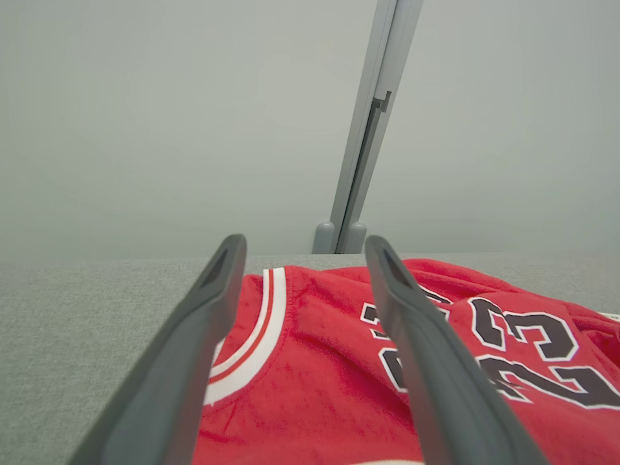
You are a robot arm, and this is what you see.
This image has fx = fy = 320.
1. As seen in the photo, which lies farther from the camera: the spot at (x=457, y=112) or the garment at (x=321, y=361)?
spot at (x=457, y=112)
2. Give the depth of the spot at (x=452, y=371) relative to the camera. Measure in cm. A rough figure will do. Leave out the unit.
6
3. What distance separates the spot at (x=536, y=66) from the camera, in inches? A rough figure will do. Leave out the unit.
21
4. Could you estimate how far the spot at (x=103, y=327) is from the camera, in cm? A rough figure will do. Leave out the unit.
24
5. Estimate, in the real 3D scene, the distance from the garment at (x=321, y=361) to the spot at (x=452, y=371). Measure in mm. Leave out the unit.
153
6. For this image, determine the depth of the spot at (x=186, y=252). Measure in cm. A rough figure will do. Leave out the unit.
63
